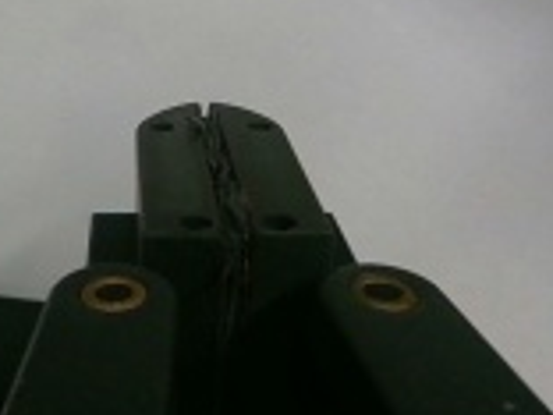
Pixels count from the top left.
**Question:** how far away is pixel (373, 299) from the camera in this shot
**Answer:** It's roughly 8.0 centimetres from the lens.

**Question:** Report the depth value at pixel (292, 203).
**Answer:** Roughly 8.8 centimetres.

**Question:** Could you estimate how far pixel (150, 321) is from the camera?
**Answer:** Its depth is about 6.9 centimetres.

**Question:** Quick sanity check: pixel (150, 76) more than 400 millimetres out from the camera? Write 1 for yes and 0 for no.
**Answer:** 0

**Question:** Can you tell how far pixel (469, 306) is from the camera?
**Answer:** Close to 17.8 centimetres.

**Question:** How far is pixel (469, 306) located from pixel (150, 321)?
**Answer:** They're about 12.1 centimetres apart.

